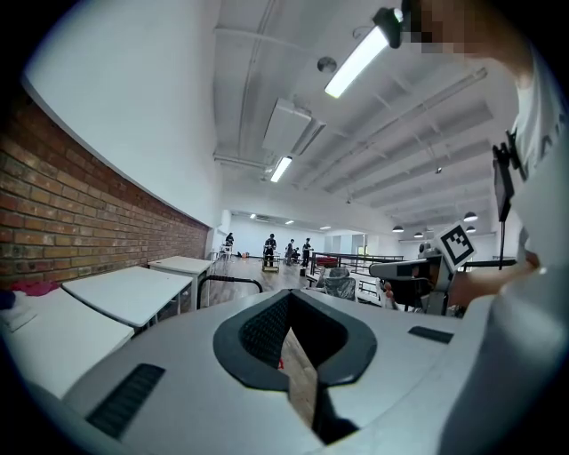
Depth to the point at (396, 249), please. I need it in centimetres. 478.2 cm
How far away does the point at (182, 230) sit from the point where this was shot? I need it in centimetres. 188.3 cm
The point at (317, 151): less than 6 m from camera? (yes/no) yes
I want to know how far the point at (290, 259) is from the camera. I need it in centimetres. 552.4 cm
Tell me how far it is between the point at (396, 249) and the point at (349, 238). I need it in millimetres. 2249 mm
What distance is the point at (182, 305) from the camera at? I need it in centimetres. 156.4 cm
